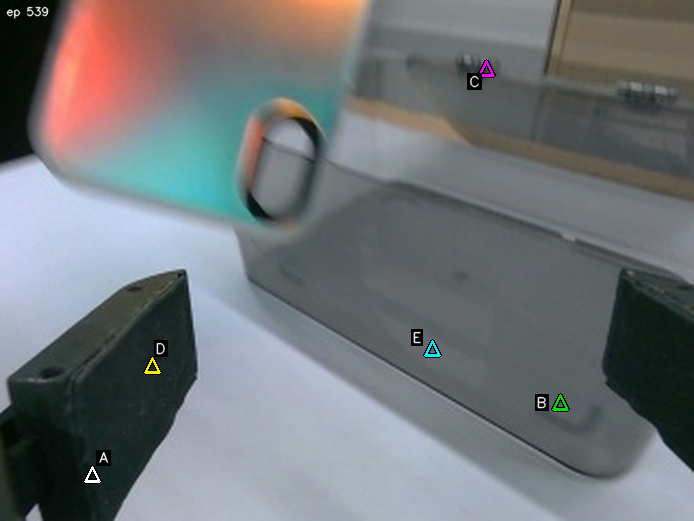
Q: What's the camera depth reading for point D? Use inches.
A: 3.1
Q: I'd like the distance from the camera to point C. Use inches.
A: 11.7
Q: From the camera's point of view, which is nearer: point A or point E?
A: point A
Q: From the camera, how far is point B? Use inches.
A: 6.7
